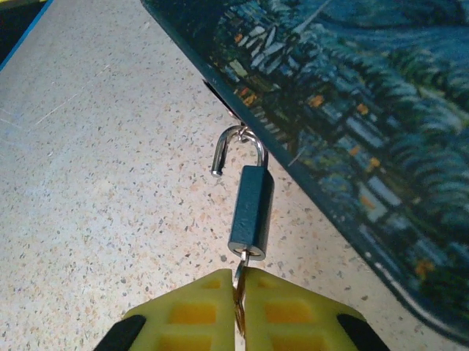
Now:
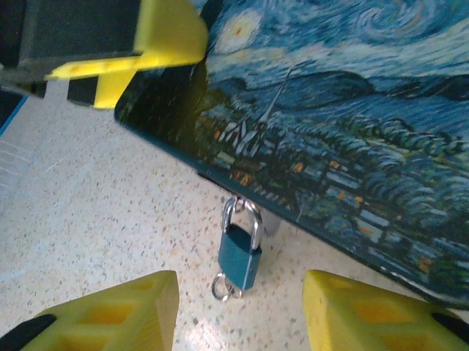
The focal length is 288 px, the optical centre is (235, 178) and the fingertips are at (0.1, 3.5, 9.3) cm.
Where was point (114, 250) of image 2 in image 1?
[121, 193]
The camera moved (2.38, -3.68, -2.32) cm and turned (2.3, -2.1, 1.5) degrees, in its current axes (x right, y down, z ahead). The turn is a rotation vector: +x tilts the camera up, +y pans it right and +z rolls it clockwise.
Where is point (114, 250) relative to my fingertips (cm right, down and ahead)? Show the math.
Same point in image 1: (121, 193)
Lens distortion: small
With the camera's turn undone = (121, 193) rotated by (-2.3, 2.1, -1.5) degrees = (133, 207)
Disparity in y = 207 - 250 = -43 px
Pixels from centre = 207 - 178 = 29 px
Depth = (focal length × move down - pixels from centre × move ahead) / disparity = (288 × (-3.68) - 29 × (-2.32)) / (-43) = (-1059.84 - (-67.28)) / (-43) = -992.56 / (-43) = 23.1 cm
Right of the camera = (x - centre x) × depth / focal length = (114 - 235) × 23.1 / 288 = -9.7 cm
Down from the camera = (y - centre y) × depth / focal length = (250 - 178) × 23.1 / 288 = 5.8 cm
From the fingertips = (right, down, depth) - fingertips = (-9.7, 5.8, 23.1) - (0.1, 3.5, 9.3) = (-9.8, 2.3, 13.8) cm
If I closed now, would that point be between the fingertips? no
